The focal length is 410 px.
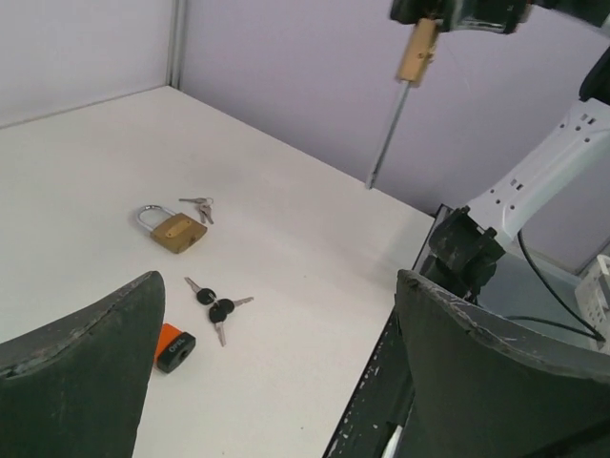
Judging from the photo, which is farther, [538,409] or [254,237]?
[254,237]

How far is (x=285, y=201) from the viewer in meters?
0.736

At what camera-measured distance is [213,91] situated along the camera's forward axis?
100.7 centimetres

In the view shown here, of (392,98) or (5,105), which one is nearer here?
(5,105)

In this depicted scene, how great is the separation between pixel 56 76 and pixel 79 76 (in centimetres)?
5.2

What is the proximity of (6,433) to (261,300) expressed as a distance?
1.583ft

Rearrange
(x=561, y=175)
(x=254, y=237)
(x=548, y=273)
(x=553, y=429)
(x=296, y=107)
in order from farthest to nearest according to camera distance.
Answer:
(x=296, y=107) > (x=548, y=273) > (x=254, y=237) > (x=561, y=175) > (x=553, y=429)

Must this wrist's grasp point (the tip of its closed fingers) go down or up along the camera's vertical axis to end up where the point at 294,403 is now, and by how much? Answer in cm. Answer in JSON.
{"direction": "down", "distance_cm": 17.0}

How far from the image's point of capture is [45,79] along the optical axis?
72.8 centimetres

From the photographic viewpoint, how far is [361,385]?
0.482m

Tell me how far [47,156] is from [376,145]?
0.628 metres

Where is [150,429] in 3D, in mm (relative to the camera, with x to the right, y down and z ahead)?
(-146, 189, 375)

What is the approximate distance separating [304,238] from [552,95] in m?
0.491

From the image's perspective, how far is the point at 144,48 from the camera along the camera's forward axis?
908mm

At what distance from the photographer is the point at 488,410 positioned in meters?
0.083

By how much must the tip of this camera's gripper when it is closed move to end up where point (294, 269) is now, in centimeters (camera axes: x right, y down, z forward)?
(-0.8, 4.1, 45.6)

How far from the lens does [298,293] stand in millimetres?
570

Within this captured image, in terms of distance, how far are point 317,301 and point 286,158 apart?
1.273 feet

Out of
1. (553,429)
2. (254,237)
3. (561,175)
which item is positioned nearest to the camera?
(553,429)

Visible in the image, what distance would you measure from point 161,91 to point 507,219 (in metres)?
0.801

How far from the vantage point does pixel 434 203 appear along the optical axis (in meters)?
0.896

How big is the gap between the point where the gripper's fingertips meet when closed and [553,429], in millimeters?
98

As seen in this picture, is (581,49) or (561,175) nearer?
(561,175)

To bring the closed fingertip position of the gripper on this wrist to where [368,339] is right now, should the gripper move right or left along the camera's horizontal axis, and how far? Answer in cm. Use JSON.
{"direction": "right", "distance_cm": 9.2}

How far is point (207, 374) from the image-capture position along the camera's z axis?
1.431 ft

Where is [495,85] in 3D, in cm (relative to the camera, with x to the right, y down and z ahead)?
(34.0, -25.7, 74.9)

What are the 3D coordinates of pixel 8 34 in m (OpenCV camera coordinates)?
(-0.483, -0.315, 0.636)
